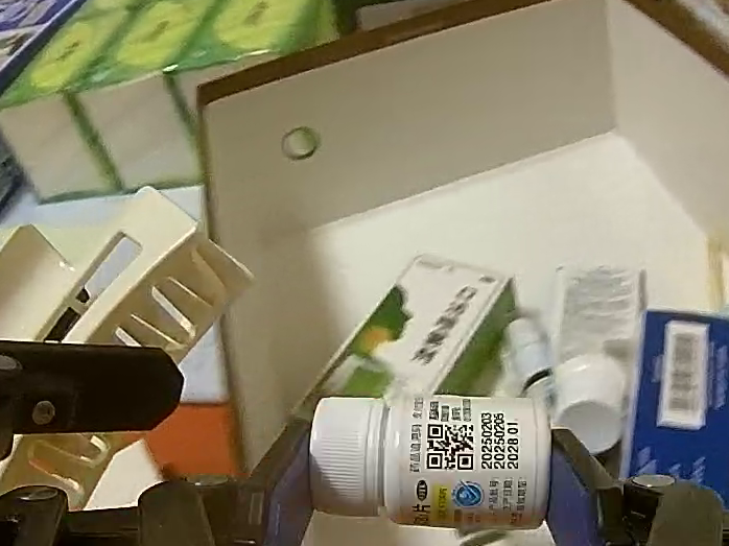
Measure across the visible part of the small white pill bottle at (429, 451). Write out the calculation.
Physical size ~ 2.3 cm
Opposite edges: (427, 526), (431, 395)
Size in the image = sqrt((431 - 427)**2 + (526 - 395)**2) = 131 px
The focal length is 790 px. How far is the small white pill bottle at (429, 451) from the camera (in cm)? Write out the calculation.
Distance = focal length * physical size / size in the image = 790 * 2.3 / 131 = 13.9 cm
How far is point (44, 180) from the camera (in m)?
0.554
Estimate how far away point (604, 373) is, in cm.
30.1
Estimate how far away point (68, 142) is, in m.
0.528
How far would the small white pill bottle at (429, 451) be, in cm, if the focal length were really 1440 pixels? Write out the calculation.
Distance = focal length * physical size / size in the image = 1440 * 2.3 / 131 = 25.3 cm
